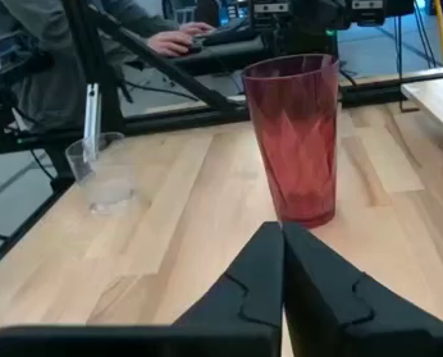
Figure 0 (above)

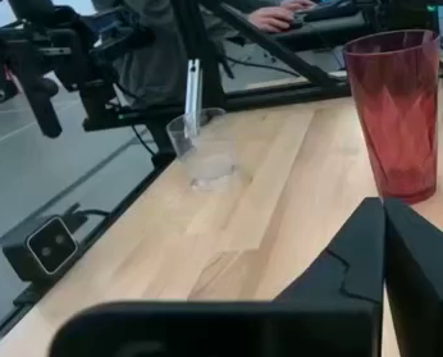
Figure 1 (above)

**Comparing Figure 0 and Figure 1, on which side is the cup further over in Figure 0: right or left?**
left

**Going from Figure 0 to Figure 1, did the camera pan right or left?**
left

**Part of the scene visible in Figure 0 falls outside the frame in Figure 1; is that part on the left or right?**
right

